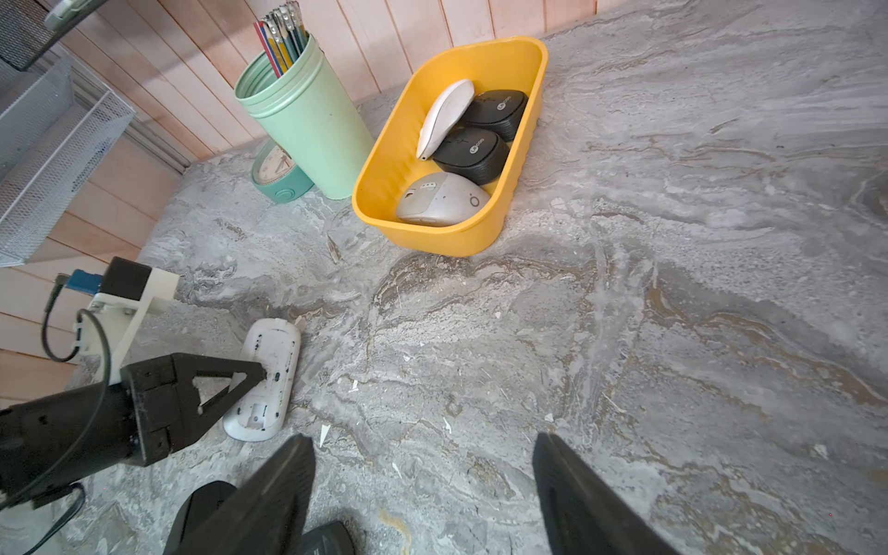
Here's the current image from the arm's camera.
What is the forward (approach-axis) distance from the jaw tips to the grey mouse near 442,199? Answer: 250 millimetres or so.
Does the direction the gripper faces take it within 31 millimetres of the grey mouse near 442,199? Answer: Yep
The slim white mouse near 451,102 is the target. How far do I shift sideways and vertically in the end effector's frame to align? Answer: The sideways and vertical offset from the gripper's axis to the slim white mouse near 451,102 is 27 millimetres right and 93 millimetres up.
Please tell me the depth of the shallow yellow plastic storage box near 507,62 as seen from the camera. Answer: It's about 359 millimetres away.
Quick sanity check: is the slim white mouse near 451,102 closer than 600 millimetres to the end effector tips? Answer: Yep
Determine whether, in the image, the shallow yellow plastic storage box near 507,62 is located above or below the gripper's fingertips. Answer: The shallow yellow plastic storage box near 507,62 appears above the gripper's fingertips in the image.
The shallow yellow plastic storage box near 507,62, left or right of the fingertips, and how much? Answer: For the shallow yellow plastic storage box near 507,62: 90 millimetres right.
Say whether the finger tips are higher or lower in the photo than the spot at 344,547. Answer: The finger tips are higher in the photo.
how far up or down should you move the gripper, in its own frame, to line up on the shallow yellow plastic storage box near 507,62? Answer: Go 132 millimetres up.
